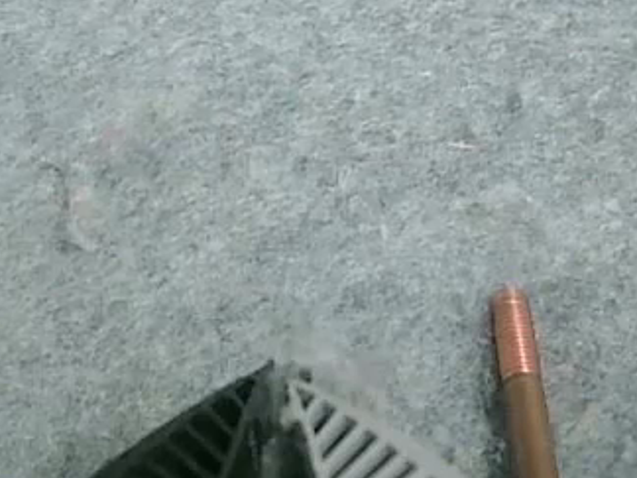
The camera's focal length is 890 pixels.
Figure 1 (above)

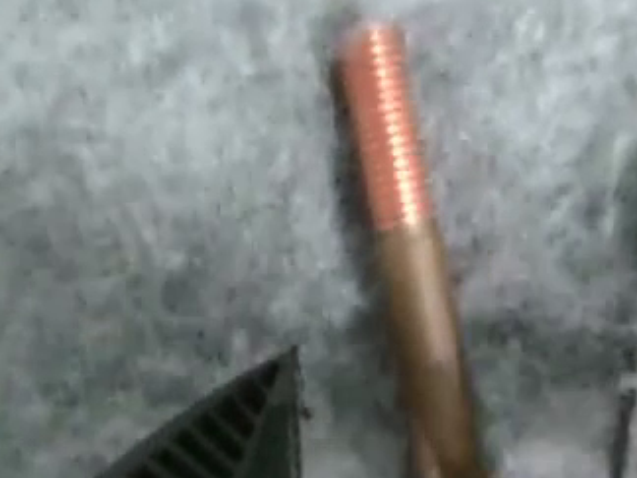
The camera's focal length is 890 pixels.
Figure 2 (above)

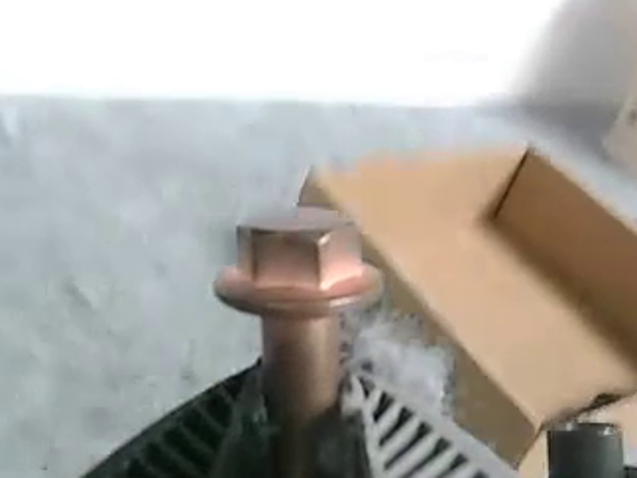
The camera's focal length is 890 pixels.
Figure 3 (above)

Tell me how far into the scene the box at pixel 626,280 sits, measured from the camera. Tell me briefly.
From the lens, the box at pixel 626,280 is about 43.5 cm away.

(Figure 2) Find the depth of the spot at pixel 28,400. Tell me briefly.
The spot at pixel 28,400 lies at roughly 12.6 cm from the camera.

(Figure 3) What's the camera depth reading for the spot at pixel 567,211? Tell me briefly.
The spot at pixel 567,211 is at a depth of 45.6 cm.

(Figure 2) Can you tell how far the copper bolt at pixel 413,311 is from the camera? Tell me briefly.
The z-distance from the camera to the copper bolt at pixel 413,311 is 11.5 cm.

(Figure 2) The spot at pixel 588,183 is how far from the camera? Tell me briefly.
The estimated depth of the spot at pixel 588,183 from the camera is 12.1 cm.

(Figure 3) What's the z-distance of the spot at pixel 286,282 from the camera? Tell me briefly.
From where the picture was taken, the spot at pixel 286,282 is about 11.4 cm away.

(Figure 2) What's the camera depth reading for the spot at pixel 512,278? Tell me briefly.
The spot at pixel 512,278 has a depth from the camera of 12.2 cm.

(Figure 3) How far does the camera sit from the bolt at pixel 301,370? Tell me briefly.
Measured from the camera, the bolt at pixel 301,370 is 11.5 cm away.

